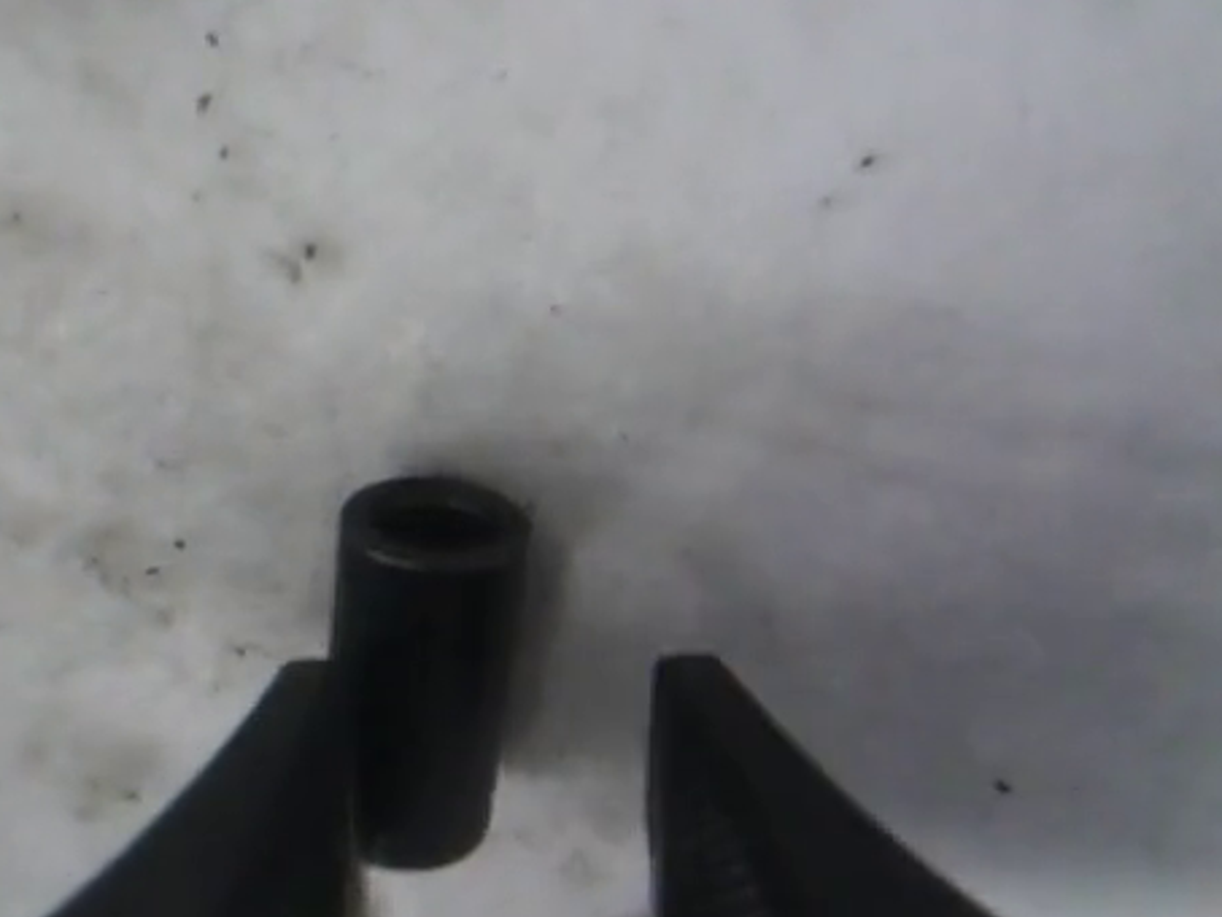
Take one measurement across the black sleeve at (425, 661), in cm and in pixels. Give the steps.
Actual span: about 3.8 cm
Opposite edges: (410, 871), (439, 475)
Span in pixels = sqrt((439 - 410)^2 + (871 - 475)^2) = 397 px
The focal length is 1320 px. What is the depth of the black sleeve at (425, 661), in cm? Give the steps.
Distance = focal length * actual span / span in pixels = 1320 * 3.8 / 397 = 12.6 cm
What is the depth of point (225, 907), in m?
0.08
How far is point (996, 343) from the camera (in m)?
0.11
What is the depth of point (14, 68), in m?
0.12
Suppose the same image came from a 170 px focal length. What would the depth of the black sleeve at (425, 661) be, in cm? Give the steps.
Distance = focal length * actual span / span in pixels = 170 * 3.8 / 397 = 1.6 cm
